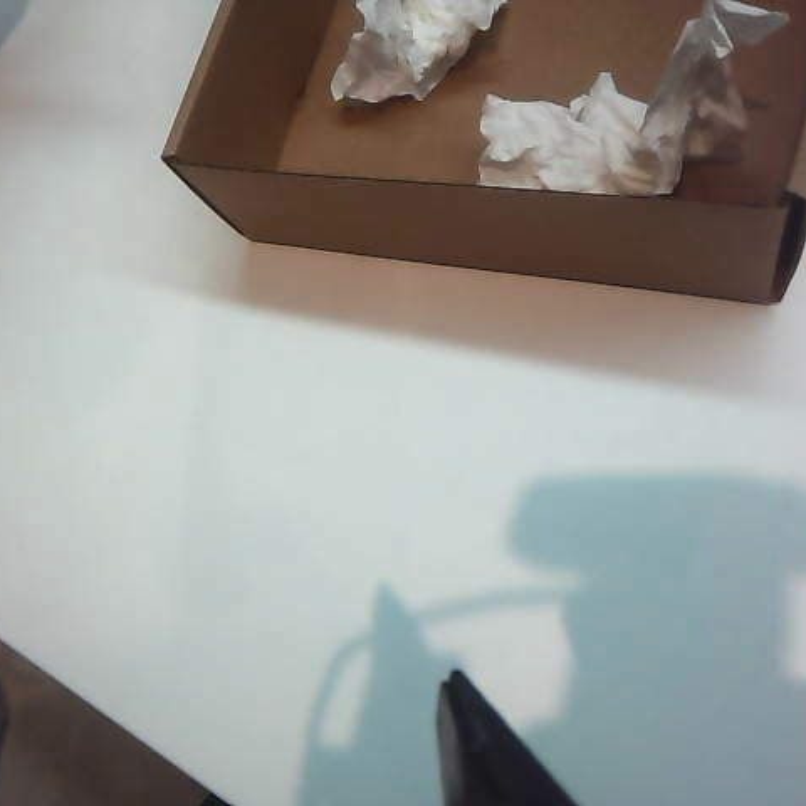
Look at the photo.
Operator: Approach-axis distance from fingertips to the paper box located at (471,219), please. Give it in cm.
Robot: 17.7
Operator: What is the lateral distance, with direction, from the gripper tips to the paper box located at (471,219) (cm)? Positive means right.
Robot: 6.2
